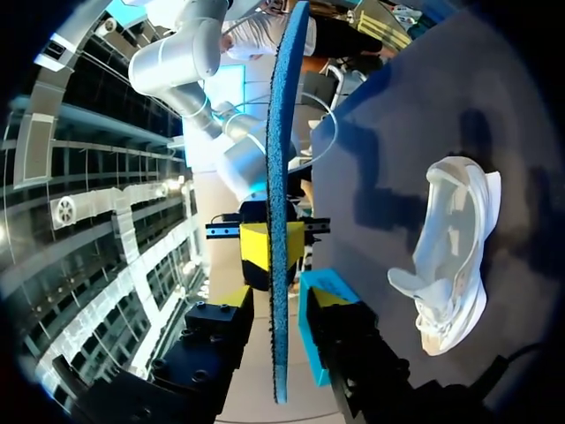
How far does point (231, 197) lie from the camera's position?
224.0 cm

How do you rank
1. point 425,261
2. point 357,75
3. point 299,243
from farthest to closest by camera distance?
point 357,75, point 425,261, point 299,243

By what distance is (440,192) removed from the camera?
161mm

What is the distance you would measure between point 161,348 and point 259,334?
4.397 meters

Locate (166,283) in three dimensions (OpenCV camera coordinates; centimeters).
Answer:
(-429.3, 253.2, 573.5)

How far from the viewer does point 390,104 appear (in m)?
0.312

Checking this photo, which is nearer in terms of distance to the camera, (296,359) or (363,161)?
(363,161)

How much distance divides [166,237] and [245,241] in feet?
22.416

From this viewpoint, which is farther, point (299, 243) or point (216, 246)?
point (216, 246)

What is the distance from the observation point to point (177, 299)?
19.676 ft

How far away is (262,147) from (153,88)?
0.898 ft

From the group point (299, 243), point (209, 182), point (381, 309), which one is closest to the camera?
point (299, 243)

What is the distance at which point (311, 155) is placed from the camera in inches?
63.33

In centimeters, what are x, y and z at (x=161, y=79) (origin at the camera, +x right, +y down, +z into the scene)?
(-22.7, -25.8, 22.6)

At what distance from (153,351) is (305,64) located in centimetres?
683.6

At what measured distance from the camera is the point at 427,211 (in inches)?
7.17

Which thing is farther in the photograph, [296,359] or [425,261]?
[296,359]

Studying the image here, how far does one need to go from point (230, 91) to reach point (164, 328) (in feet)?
21.148

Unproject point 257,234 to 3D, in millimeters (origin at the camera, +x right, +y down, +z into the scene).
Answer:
(-15, 11, 117)

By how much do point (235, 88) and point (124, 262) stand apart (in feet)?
15.853

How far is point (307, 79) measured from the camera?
3.751 ft

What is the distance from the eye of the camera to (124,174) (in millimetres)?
3901

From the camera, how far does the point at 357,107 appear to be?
45.6cm
